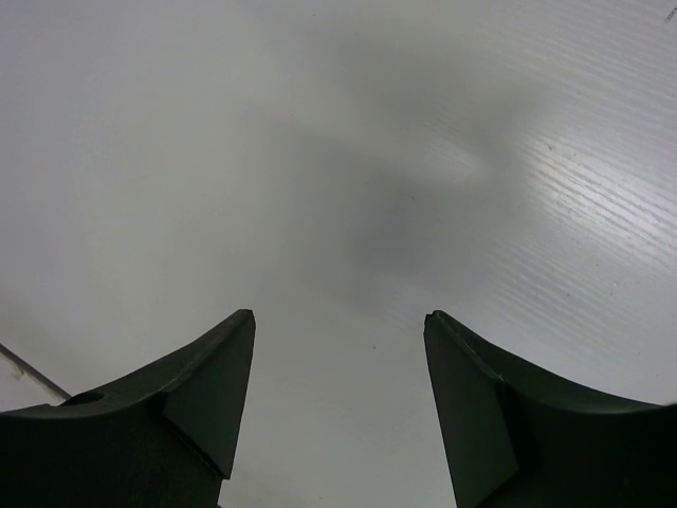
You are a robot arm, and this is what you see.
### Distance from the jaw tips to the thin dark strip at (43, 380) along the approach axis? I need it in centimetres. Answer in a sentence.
The approach-axis offset between the TCP and the thin dark strip at (43, 380) is 10.4 centimetres.

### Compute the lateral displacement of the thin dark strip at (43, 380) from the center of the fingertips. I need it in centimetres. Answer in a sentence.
The side-to-side move that centers the gripper on the thin dark strip at (43, 380) is 30.6 centimetres to the left.

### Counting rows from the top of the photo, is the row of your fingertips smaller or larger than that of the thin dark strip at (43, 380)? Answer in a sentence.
The row number is smaller for the fingertips.

